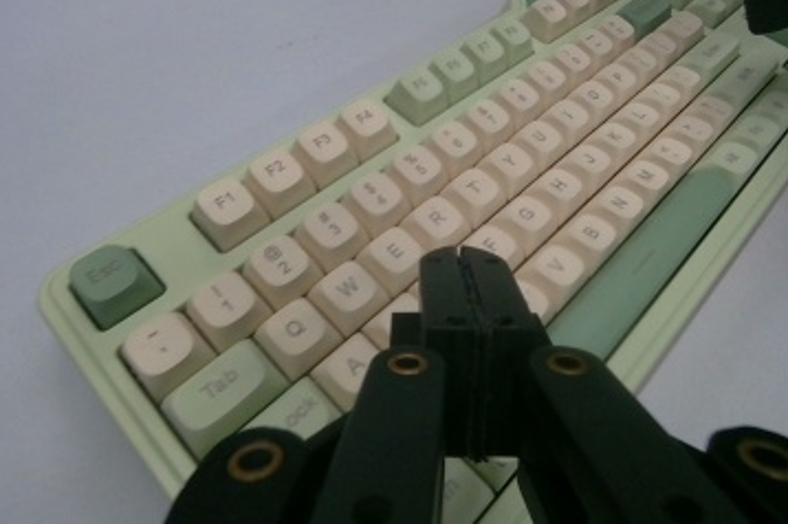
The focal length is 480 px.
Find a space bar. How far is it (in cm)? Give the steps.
Location: (597, 320)
Endpoints: (623, 243), (665, 281)
Apparent span = sqrt((665 - 623)**2 + (281 - 243)**2) = 57 px
Actual span ~ 1.7 cm
Depth = focal length * actual span / apparent span = 480 * 1.7 / 57 = 14.3 cm
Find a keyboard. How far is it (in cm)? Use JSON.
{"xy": [586, 144], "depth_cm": 17.9}
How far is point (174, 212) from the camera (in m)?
0.15
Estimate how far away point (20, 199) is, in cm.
18.7
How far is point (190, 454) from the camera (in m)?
0.11
